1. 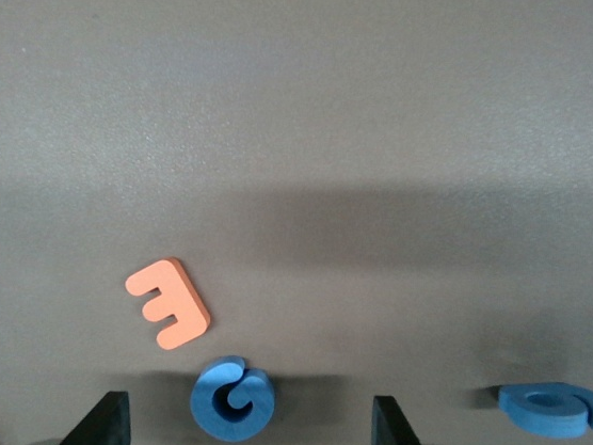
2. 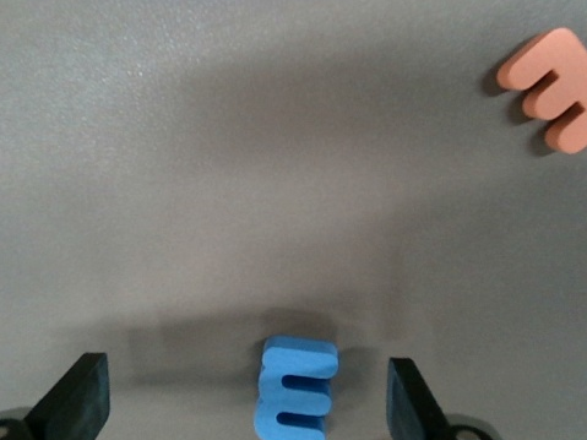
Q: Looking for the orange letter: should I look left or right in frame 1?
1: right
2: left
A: 2
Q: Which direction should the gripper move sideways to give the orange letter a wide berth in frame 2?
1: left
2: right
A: 1
